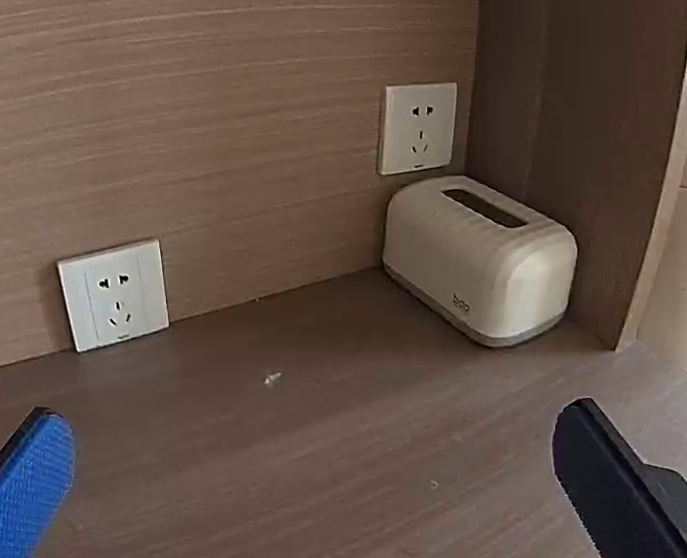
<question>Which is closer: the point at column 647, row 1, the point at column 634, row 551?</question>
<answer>The point at column 634, row 551</answer>
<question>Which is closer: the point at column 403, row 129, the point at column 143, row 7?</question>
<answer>The point at column 143, row 7</answer>
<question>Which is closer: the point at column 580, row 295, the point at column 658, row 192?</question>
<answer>The point at column 658, row 192</answer>
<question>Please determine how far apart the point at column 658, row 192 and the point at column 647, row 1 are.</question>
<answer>149 mm</answer>
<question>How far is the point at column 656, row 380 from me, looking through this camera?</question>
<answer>457 mm</answer>
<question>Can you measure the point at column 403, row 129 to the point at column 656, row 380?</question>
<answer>323 mm</answer>
